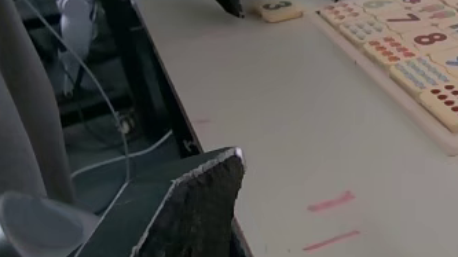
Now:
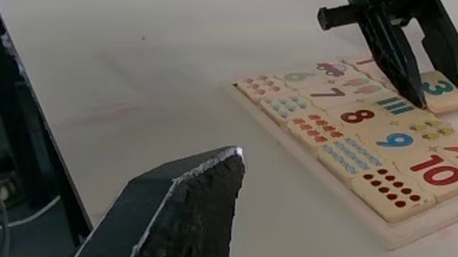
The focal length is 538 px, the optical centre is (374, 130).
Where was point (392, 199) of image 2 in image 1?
[456, 111]
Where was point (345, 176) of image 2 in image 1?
[414, 91]
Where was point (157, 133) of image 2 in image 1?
[248, 56]
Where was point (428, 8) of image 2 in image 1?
moved
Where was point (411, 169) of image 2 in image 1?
out of view
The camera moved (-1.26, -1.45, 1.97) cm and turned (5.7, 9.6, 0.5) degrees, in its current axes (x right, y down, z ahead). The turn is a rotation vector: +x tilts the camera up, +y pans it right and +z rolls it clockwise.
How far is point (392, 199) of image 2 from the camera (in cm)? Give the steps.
In image 1: (456, 111)
Lens distortion: small
Corrected for the turn = (456, 111) rotated by (-5.7, -9.6, -0.5) degrees = (365, 164)
Disparity in y = 164 - 199 = -35 px
Pixels from centre = 164 - 130 = 34 px
Depth = (focal length * move down - pixels from centre * move ahead) / disparity = (538 * (-1.45) - 34 * 1.97) / (-35) = (-780.1 - 66.98) / (-35) = -847.08 / (-35) = 24.2 cm
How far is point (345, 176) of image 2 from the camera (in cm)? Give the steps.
In image 1: (414, 91)
Lens distortion: small
Corrected for the turn = (414, 91) rotated by (-5.7, -9.6, -0.5) degrees = (323, 145)
Disparity in y = 145 - 176 = -31 px
Pixels from centre = 145 - 130 = 15 px
Depth = (focal length * move down - pixels from centre * move ahead) / disparity = (538 * (-1.45) - 15 * 1.97) / (-31) = (-780.1 - 29.55) / (-31) = -809.65 / (-31) = 26.1 cm
